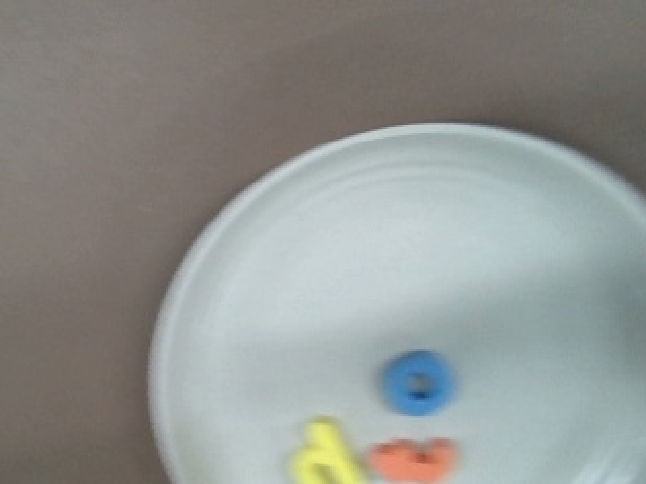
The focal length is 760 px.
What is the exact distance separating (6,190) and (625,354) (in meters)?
0.243

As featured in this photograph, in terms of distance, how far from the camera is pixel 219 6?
0.905 ft

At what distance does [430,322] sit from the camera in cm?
29.4

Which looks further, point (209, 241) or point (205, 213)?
point (205, 213)

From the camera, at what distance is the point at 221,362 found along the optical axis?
29.3 centimetres

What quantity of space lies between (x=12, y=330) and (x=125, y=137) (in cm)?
9.5

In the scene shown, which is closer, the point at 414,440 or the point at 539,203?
the point at 539,203

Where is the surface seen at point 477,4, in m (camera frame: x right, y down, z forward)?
(0.053, -0.083, 0.277)

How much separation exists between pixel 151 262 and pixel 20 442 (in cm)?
10.2

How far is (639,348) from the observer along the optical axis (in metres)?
0.289

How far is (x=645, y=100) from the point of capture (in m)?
0.283

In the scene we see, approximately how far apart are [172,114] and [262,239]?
0.058 m

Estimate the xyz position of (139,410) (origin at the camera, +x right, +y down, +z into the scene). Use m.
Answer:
(-0.077, 0.071, 0.307)

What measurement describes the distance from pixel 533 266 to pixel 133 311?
0.154m

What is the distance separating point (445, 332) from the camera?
29.5 cm

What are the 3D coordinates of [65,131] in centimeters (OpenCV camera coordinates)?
(-10.0, -4.3, 28.4)

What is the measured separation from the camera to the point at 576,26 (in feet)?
0.913

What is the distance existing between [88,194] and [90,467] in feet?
0.390

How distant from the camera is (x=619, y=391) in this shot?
0.967ft

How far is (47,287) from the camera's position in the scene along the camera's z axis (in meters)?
0.297
